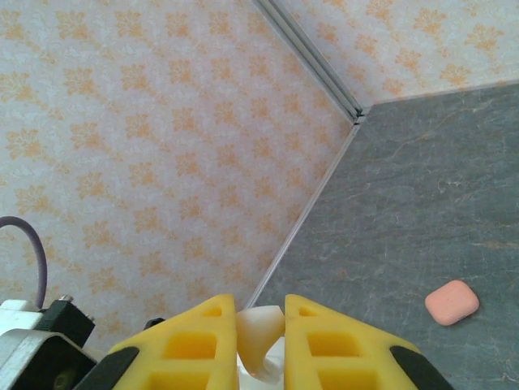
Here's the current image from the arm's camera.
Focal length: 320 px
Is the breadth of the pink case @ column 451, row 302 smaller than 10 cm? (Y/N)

Y

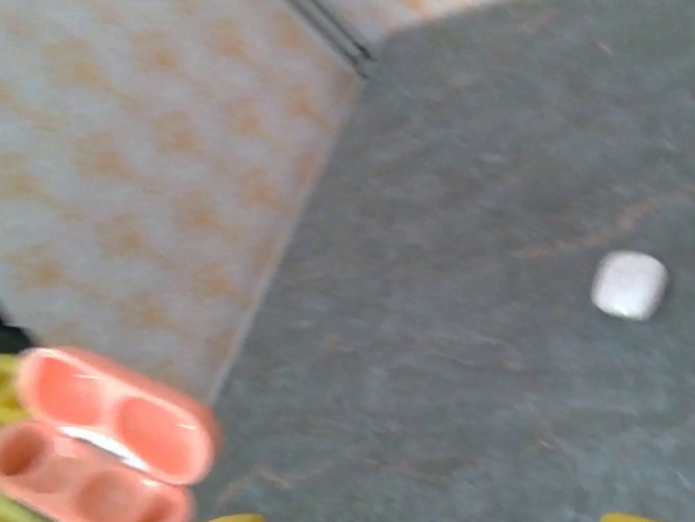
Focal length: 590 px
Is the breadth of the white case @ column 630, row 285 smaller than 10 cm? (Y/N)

Y

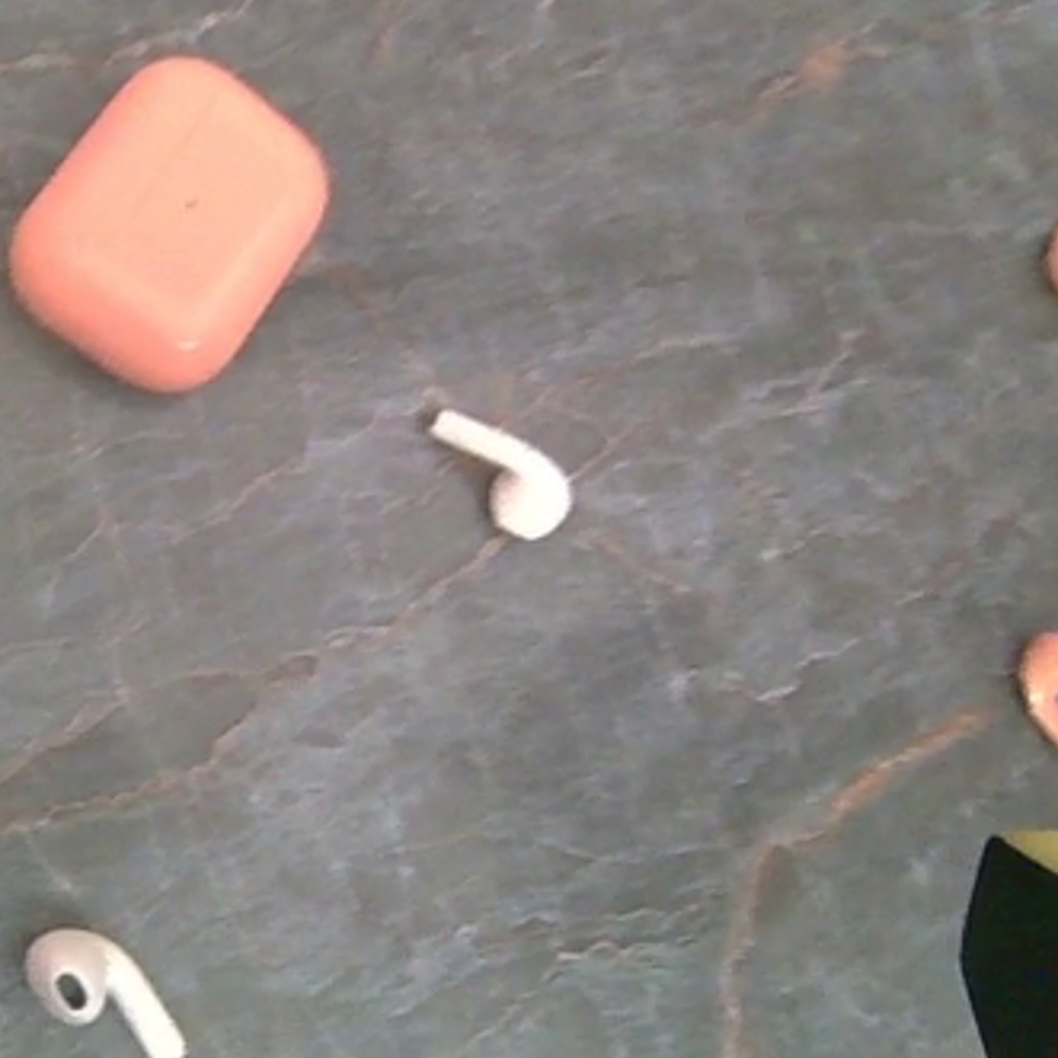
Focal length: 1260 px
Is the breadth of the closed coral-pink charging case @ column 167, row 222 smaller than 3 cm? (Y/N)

N

